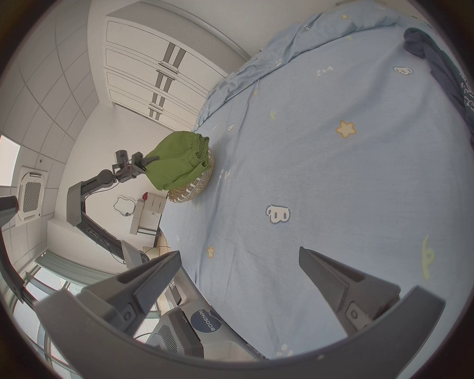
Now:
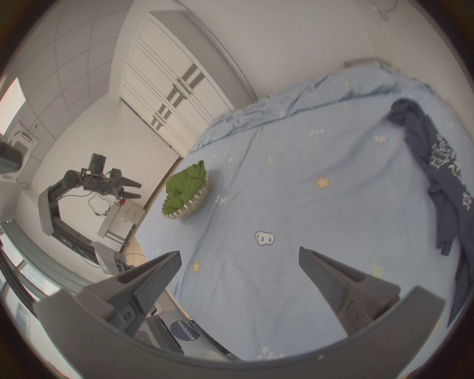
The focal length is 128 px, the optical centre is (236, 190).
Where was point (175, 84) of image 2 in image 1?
[158, 69]
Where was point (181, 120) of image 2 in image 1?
[177, 102]
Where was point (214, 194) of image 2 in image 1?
[218, 169]
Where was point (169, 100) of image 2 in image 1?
[158, 87]
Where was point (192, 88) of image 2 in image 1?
[177, 67]
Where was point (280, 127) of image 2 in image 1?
[279, 77]
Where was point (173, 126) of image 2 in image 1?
[171, 111]
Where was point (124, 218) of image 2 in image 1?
[151, 212]
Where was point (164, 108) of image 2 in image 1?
[156, 96]
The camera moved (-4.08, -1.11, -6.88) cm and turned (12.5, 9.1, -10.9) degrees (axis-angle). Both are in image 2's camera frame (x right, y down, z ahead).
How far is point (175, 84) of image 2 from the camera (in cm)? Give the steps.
In image 1: (158, 69)
Lens distortion: too large to triangulate
Depth by eye ≈ 112.4 cm
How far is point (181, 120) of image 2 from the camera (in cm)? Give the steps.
In image 1: (177, 102)
Lens distortion: too large to triangulate
Depth by eye ≈ 159.7 cm
